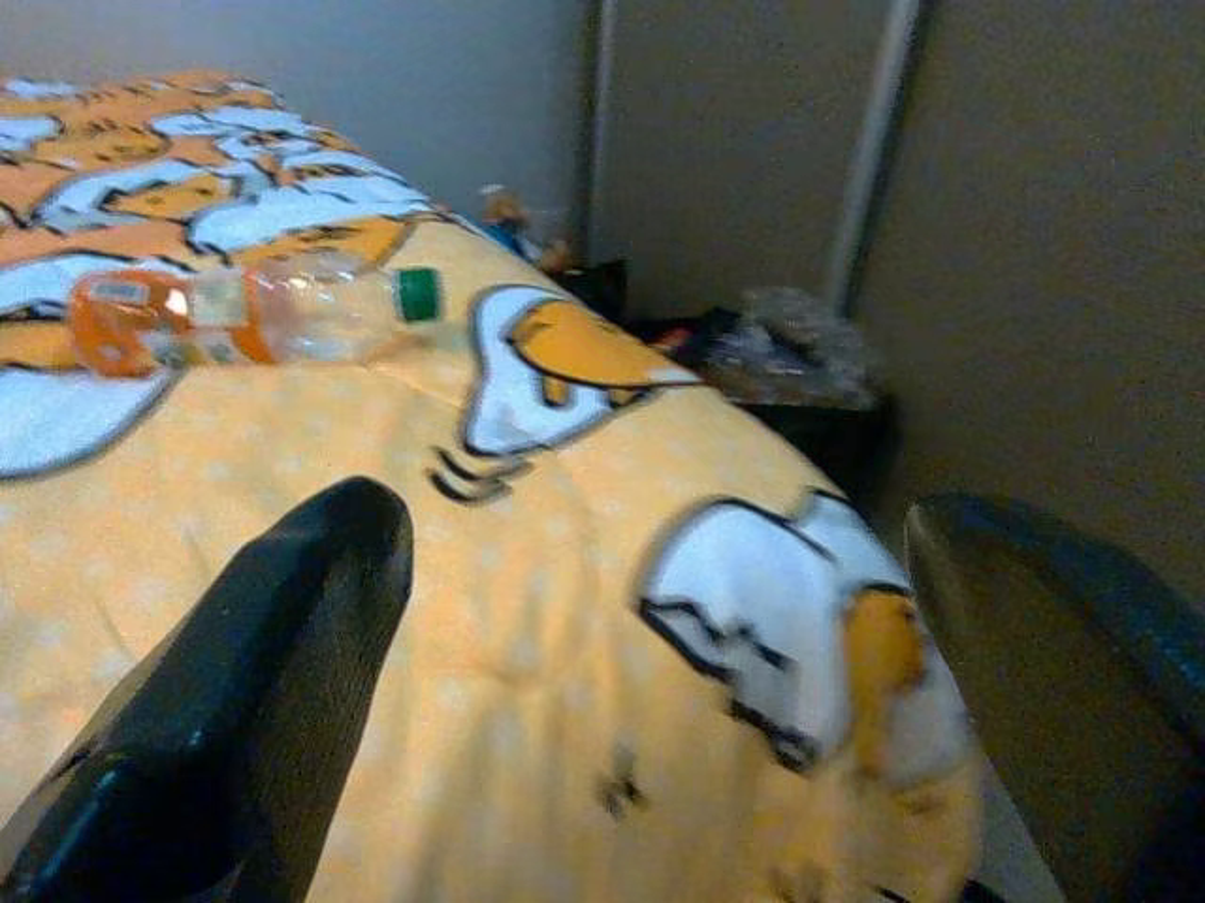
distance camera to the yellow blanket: 283 mm
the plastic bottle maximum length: 177 mm
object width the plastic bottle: 47 mm
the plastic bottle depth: 397 mm
